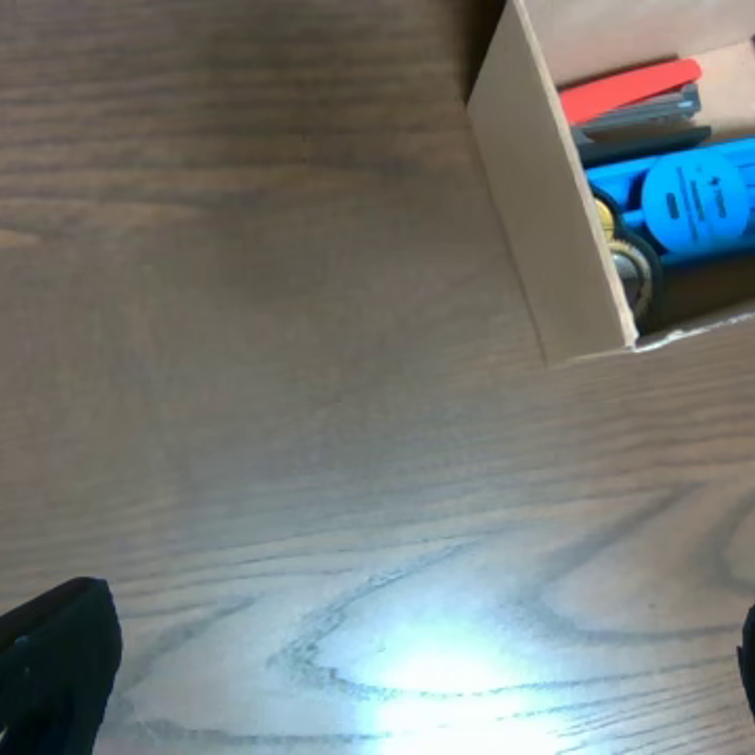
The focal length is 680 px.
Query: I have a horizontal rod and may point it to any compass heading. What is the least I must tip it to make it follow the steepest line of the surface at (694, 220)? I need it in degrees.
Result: 12°
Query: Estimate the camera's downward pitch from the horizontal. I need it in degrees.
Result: 86°
